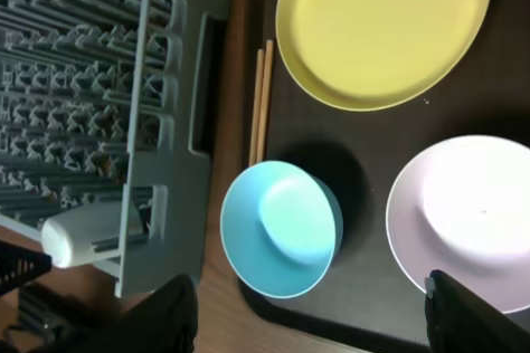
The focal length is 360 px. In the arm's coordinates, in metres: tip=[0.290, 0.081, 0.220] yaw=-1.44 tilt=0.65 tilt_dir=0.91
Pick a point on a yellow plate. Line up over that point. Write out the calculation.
Yellow plate: pixel (378, 27)
Where the gripper would land: (436, 219)
Offset right in the picture ~ -0.049 m
Offset up in the picture ~ 0.166 m
Picture right, in the arm's axes = (cos(yaw), sin(yaw)) = (cos(-1.44), sin(-1.44)) = (0.130, -0.991)
Picture up, in the arm's axes = (-sin(yaw), cos(yaw)) = (0.991, 0.130)
Move = offset right * picture right + offset up * picture up = -0.049 * (0.130, -0.991) + 0.166 * (0.991, 0.130) = (0.158, 0.070) m
New position = tip + move = (0.290, 0.081) + (0.158, 0.070) = (0.448, 0.151) m
Distance to move = sqrt(0.158**2 + 0.070**2) = 0.173 m
Lined up already (within 0.02 m)? 0.173 >= 0.02, so no
